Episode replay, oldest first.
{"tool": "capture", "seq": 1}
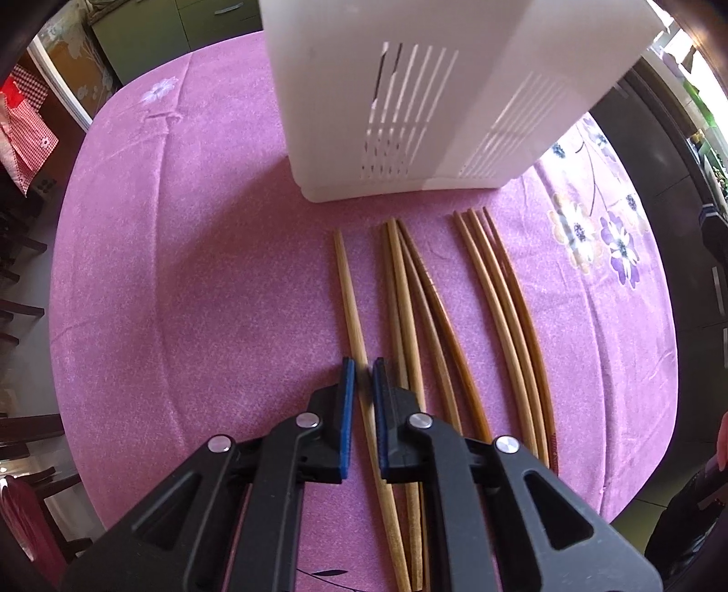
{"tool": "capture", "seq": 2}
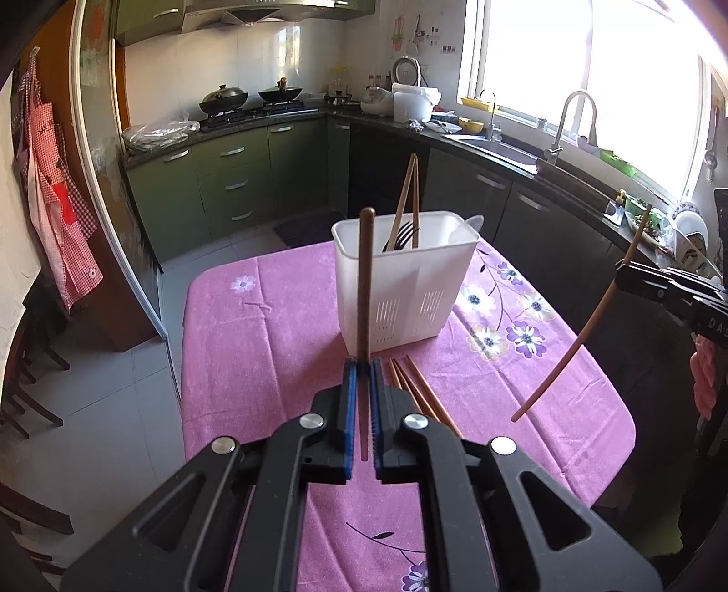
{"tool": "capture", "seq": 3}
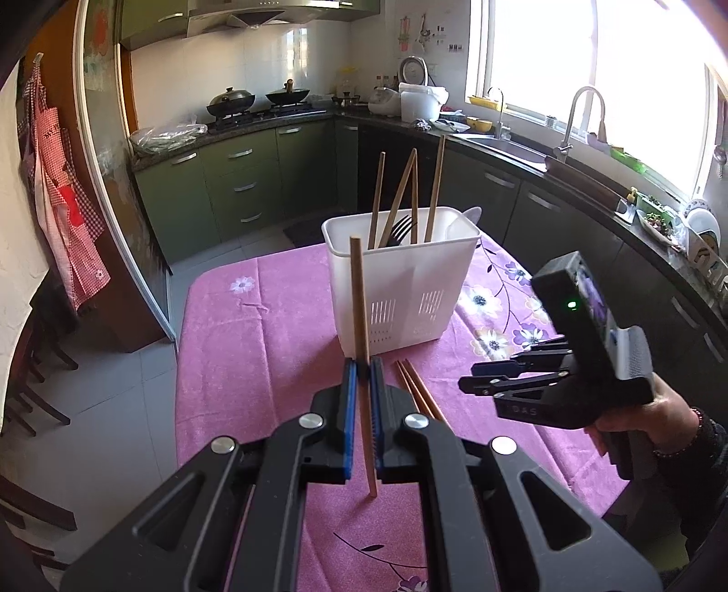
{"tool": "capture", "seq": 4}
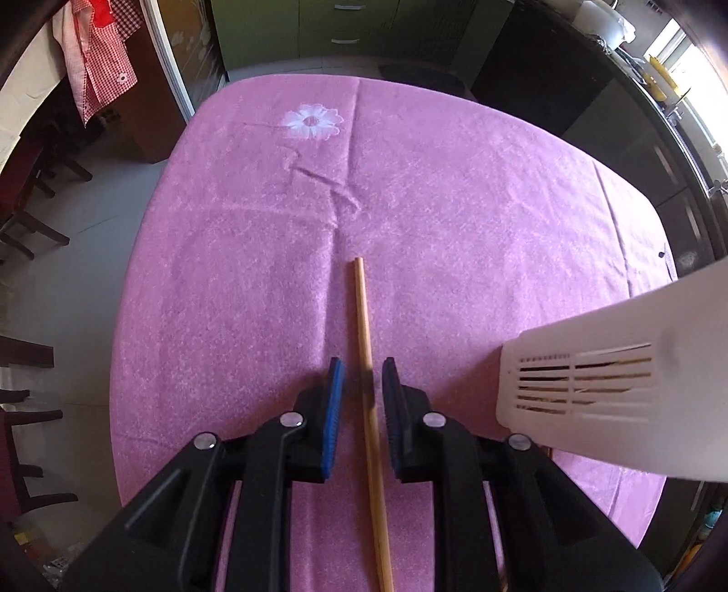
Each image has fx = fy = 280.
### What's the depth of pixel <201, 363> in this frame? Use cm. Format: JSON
{"result_cm": 12.4}

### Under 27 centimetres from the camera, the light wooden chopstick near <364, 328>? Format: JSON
{"result": true}

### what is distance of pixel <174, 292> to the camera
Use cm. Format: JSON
{"result_cm": 13.0}

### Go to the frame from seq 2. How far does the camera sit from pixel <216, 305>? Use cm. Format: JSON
{"result_cm": 39.9}

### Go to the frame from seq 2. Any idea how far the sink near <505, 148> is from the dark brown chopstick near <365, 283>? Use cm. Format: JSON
{"result_cm": 142.6}

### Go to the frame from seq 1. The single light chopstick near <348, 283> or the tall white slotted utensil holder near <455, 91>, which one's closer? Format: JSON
{"result": "tall white slotted utensil holder"}

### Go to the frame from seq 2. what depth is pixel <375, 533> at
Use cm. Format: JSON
{"result_cm": 19.8}

